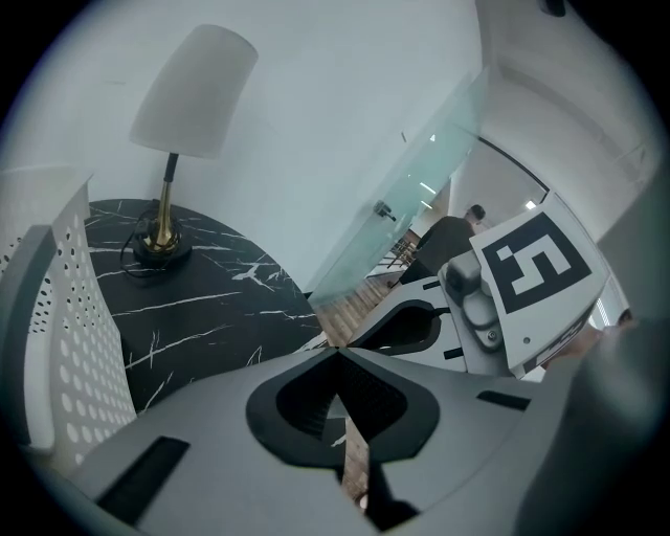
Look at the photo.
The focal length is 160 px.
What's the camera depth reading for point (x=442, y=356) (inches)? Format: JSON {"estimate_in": 3.5}
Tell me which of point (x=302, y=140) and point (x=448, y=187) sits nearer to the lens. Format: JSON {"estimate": "point (x=302, y=140)"}
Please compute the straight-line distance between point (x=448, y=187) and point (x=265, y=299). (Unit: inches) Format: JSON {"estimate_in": 125.4}
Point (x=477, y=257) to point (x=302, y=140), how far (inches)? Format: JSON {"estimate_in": 23.9}
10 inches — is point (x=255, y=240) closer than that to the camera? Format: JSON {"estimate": false}
